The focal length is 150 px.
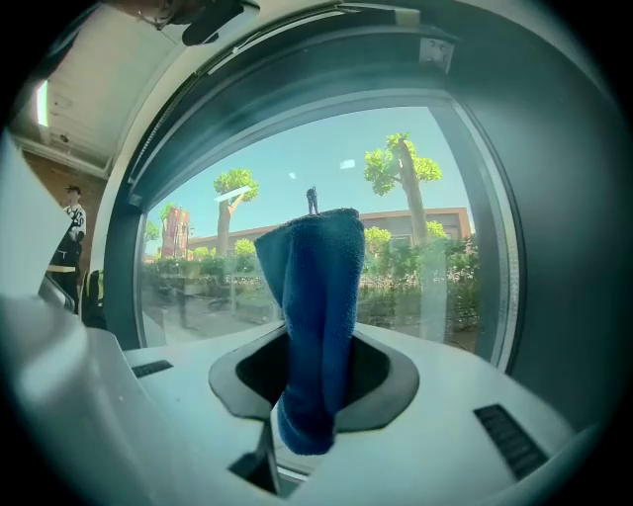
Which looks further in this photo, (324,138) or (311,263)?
(324,138)

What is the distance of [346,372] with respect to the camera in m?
0.069

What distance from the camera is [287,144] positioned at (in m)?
0.213

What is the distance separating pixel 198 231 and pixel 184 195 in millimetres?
129

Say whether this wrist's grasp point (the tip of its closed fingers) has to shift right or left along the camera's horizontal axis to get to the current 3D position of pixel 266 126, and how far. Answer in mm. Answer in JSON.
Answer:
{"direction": "left", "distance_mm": 72}

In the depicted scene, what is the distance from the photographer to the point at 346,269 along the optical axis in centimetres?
7.2

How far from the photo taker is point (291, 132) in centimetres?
20.3

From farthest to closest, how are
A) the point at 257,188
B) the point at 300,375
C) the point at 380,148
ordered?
the point at 257,188
the point at 380,148
the point at 300,375

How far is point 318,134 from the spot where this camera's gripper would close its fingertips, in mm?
246

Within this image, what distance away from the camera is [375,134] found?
174 mm

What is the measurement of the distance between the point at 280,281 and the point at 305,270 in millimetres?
21

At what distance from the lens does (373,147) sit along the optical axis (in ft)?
0.584

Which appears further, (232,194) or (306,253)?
(232,194)

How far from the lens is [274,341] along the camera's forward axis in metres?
0.072

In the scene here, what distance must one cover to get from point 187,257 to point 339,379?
1.338 ft

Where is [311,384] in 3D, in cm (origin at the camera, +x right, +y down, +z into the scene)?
(-0.4, 8.0, 7.0)

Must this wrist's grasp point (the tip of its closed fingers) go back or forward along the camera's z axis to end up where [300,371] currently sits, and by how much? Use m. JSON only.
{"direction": "back", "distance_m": 0.034}

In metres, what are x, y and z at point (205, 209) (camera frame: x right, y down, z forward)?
(-0.248, -0.090, 0.278)

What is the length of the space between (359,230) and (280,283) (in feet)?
0.180

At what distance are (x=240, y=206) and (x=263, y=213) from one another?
0.182 feet

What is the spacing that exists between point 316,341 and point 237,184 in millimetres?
292

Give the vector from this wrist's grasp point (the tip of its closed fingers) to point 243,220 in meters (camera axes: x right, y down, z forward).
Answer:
(-0.124, -0.104, 0.140)

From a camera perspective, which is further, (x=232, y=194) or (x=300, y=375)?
(x=232, y=194)

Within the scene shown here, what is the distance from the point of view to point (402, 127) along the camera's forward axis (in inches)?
6.28

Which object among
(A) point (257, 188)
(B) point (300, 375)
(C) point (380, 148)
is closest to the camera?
(B) point (300, 375)

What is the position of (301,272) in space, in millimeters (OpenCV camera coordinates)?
(-8, 12, 77)

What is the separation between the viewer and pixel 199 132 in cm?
17.0
